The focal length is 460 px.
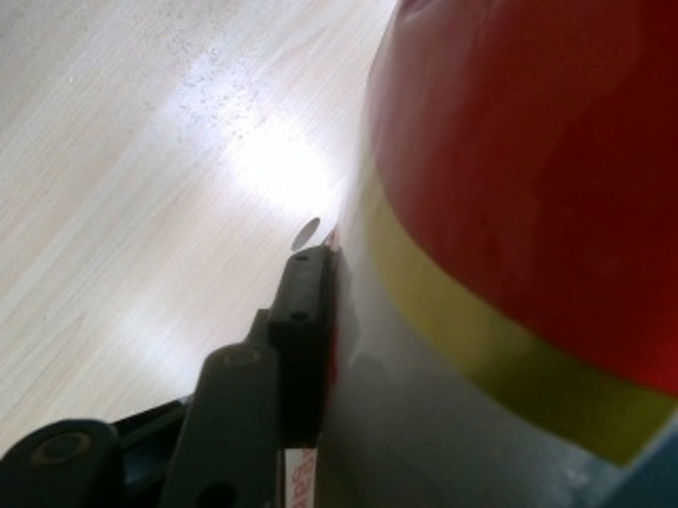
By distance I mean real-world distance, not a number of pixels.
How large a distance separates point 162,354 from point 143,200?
0.794ft

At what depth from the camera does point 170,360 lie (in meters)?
0.488

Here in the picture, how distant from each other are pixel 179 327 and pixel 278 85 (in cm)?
25.8

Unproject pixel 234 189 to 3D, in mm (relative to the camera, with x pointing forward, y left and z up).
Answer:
(338, 76, 47)

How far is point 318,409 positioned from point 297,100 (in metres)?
0.275

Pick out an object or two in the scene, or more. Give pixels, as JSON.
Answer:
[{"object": "bag", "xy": [587, 212]}]

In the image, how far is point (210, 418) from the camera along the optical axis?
6.1 centimetres

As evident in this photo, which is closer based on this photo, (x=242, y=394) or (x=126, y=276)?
(x=242, y=394)

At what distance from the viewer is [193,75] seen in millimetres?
224

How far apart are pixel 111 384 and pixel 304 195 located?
9.71 inches

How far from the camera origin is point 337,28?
295 mm

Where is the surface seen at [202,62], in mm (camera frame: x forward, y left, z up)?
(223, 66, 93)

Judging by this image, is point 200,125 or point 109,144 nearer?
point 109,144

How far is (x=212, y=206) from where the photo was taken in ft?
1.085

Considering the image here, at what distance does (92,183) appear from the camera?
0.729 ft

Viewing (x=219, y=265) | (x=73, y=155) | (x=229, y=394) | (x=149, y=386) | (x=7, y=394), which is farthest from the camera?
(x=149, y=386)

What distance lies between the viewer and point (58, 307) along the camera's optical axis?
0.271 metres

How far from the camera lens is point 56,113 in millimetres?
181
